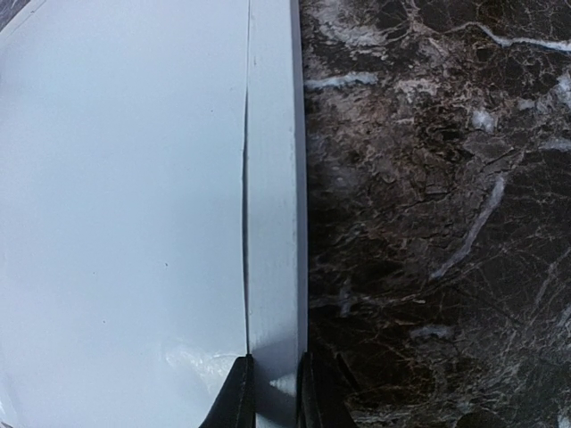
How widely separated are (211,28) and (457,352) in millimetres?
160

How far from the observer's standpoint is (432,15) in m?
0.088

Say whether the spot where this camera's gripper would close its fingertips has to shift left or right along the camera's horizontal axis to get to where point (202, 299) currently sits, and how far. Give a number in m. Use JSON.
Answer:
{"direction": "left", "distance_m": 0.028}

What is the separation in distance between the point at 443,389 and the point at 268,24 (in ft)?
0.482

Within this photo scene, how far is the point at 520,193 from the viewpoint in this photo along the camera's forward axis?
0.078 metres

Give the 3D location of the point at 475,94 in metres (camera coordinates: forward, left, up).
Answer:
(0.084, -0.067, 0.041)

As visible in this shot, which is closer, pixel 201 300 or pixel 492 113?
pixel 492 113

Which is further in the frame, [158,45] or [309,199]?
[158,45]

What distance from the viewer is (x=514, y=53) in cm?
7.8

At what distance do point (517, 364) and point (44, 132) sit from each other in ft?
0.820

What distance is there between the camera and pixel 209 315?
0.109 m

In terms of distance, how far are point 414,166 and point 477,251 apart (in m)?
0.035

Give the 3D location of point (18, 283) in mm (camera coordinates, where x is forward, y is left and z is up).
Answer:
(145, 168, -45)

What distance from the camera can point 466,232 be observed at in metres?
0.085

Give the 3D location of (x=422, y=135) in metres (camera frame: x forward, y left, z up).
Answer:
(0.090, -0.047, 0.026)

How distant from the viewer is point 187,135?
0.115 metres

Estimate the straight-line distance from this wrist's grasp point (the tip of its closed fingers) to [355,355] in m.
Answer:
0.026

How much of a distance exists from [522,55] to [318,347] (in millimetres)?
131

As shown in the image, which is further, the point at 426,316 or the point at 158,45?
the point at 158,45

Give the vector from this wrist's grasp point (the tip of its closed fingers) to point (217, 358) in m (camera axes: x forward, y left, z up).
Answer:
(0.012, 0.023, -0.003)

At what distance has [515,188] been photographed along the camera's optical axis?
79 millimetres

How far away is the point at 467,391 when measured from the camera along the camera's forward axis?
8.0 cm

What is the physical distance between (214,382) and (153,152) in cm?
9.7

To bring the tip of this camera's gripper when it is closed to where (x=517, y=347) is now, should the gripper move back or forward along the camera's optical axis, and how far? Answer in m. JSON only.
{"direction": "back", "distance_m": 0.018}

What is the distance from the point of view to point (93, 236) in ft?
0.420
